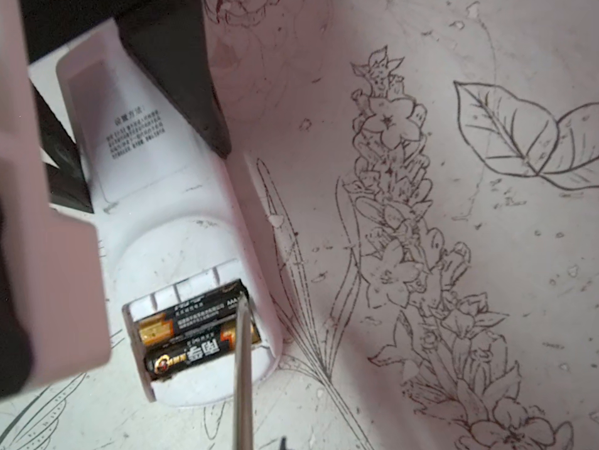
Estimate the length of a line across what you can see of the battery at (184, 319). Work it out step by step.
Real size ≈ 4.3 cm
Opposite edges: (141, 338), (246, 293)
Size in pixels = √((246 - 141)² + (338 - 293)²) = 114 px
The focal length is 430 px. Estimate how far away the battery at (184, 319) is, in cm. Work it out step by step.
Depth = focal length × real size / size in pixels = 430 × 4.3 / 114 = 16.2 cm
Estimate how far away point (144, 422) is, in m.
0.173
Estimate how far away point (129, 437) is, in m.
0.174
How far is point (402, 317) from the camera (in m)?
0.151
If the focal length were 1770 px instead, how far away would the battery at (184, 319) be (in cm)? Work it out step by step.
Depth = focal length × real size / size in pixels = 1770 × 4.3 / 114 = 66.8 cm
